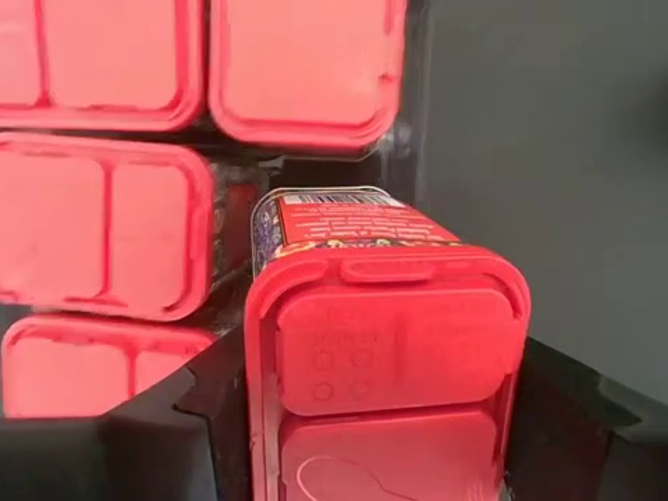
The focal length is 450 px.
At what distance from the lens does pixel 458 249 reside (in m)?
0.076

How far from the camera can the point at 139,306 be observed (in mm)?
124

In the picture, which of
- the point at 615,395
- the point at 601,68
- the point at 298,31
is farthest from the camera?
the point at 601,68

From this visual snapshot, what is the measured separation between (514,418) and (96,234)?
10.9 centimetres

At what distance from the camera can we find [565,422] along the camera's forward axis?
0.065 metres

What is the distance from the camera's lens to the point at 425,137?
196 mm

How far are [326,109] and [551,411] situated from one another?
0.272 feet

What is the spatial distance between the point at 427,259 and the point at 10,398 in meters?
0.128

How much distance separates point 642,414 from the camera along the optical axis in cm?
6.0

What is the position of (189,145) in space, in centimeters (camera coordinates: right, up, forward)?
(-4.1, 3.0, 13.0)

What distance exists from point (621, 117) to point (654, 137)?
0.017 meters

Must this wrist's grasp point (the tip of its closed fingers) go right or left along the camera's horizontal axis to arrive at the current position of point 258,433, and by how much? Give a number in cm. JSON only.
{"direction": "left", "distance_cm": 2.4}

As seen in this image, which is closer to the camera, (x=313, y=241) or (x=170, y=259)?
(x=313, y=241)

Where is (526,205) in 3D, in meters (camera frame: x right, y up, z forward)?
(0.084, 0.020, 0.197)

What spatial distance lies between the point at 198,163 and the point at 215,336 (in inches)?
1.88

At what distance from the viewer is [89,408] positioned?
0.420 feet

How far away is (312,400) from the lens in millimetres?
72

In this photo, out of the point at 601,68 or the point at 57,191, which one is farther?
the point at 601,68

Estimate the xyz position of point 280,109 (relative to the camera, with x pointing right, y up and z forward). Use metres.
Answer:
(-0.013, 0.035, 0.114)

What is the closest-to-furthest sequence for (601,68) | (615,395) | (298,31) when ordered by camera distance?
(615,395) → (298,31) → (601,68)

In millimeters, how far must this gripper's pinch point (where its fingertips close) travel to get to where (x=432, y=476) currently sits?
37

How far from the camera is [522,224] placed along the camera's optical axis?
0.198 metres

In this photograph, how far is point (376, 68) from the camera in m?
0.112

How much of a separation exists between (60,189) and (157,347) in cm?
4.9

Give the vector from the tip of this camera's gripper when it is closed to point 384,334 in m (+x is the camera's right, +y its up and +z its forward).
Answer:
(-0.004, 0.006, -0.038)

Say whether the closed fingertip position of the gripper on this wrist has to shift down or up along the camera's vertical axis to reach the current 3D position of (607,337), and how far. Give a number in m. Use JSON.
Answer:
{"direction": "down", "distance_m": 0.020}

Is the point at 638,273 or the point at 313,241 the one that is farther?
the point at 638,273
